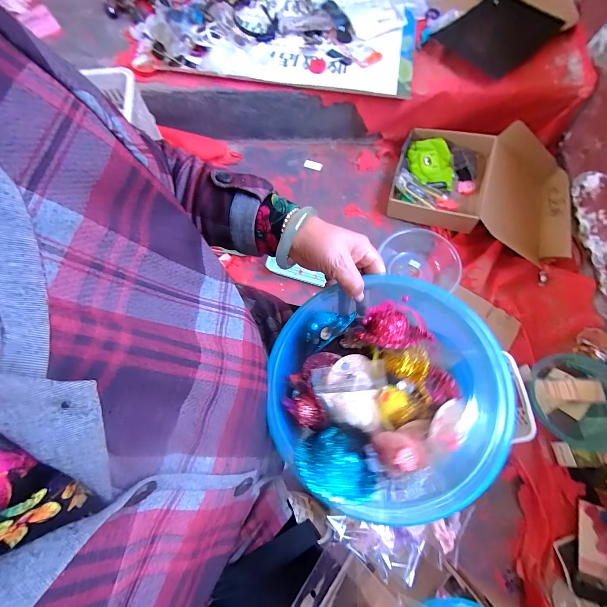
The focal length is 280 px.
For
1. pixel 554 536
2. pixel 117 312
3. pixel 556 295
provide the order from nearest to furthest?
pixel 117 312 < pixel 554 536 < pixel 556 295

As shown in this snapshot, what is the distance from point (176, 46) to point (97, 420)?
1326mm

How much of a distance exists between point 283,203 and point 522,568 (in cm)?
95.1

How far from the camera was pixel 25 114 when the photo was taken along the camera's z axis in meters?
0.134

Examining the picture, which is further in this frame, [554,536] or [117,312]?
[554,536]

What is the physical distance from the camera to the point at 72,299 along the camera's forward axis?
14.7 cm

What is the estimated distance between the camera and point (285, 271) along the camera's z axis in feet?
2.920

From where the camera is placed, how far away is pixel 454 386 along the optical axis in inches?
11.22

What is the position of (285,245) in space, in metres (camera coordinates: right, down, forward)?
(-0.019, -0.062, 0.300)

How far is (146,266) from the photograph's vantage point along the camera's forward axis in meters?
0.182

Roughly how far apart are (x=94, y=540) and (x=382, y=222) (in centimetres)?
99.0

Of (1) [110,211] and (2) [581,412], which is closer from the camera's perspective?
(1) [110,211]

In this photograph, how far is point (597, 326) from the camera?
32.47 inches

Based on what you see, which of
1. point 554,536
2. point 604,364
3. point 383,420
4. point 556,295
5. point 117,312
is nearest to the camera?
point 117,312

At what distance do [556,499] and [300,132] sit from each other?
51.05 inches

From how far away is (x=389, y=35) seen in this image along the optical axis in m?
0.932

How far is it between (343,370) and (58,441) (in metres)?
0.229

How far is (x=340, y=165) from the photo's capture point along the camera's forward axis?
1021 mm

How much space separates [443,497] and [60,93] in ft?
1.201

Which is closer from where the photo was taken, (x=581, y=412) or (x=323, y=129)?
(x=581, y=412)

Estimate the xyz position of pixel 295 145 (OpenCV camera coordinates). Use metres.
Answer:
(-0.029, -0.596, 1.064)

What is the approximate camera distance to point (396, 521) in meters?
0.224

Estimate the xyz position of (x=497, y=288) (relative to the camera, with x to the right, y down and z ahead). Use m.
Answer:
(0.588, -0.046, 0.853)
